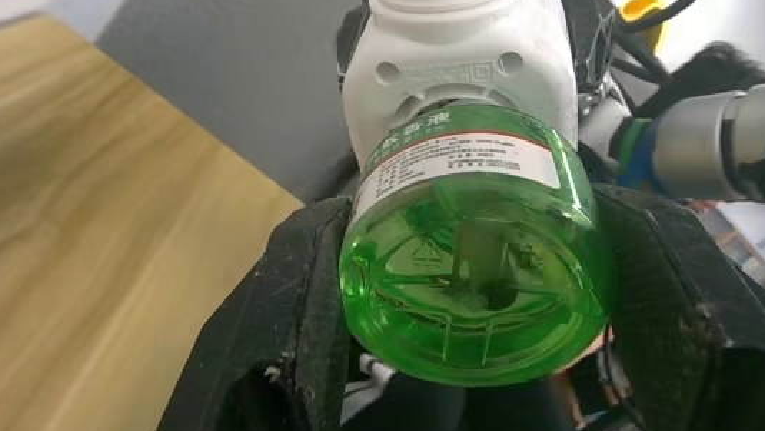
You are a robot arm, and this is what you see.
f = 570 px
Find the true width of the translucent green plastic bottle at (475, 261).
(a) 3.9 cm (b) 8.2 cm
a
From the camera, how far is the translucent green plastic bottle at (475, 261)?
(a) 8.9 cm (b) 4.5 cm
a
